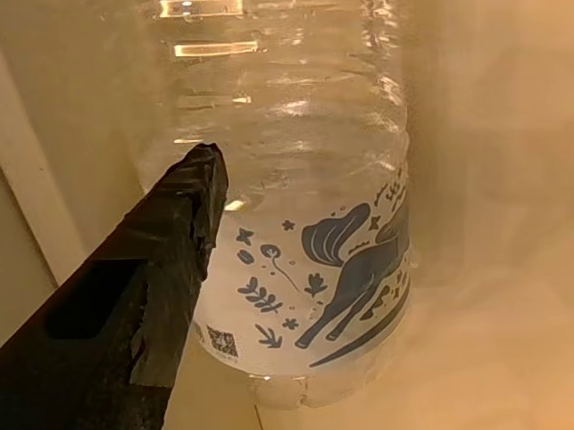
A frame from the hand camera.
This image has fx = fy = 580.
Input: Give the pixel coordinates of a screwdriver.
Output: I'd need a view that shows the screwdriver, and this one doesn't.
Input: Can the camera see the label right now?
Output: yes
